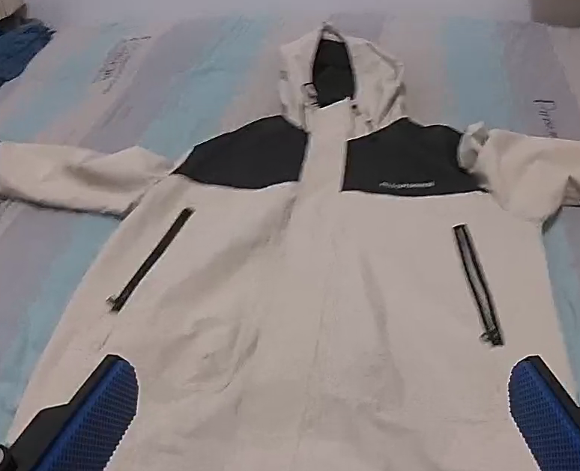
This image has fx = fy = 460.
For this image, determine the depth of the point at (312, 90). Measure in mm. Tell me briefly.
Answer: The camera depth at the point at (312, 90) is 826 millimetres.
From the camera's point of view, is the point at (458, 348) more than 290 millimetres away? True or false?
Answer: true
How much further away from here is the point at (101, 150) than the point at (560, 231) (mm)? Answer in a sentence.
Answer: The point at (101, 150) is more remote from the camera than the point at (560, 231) by 289 millimetres.
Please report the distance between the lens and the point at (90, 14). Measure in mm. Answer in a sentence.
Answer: The point at (90, 14) has a depth from the camera of 1275 millimetres.
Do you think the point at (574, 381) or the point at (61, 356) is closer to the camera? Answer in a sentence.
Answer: When the point at (574, 381) and the point at (61, 356) are compared by distance to the camera, the closer is the point at (574, 381).
